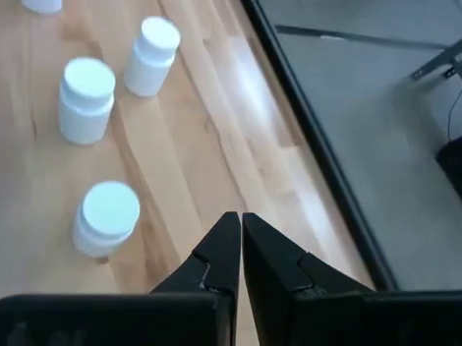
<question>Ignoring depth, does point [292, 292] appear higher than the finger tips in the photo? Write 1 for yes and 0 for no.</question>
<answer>0</answer>
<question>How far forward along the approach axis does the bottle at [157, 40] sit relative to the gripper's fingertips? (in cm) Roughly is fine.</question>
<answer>20 cm</answer>
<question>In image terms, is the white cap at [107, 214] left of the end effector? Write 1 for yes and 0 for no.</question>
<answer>1</answer>
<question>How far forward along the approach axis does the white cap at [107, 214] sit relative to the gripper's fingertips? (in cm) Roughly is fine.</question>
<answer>8 cm</answer>
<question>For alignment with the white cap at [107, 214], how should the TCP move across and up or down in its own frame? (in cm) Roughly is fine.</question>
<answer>left by 8 cm / down by 4 cm</answer>
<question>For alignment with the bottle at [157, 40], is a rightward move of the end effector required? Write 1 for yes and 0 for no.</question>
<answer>0</answer>
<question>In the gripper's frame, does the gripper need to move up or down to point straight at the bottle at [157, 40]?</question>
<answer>up</answer>
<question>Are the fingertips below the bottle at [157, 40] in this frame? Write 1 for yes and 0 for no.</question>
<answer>1</answer>
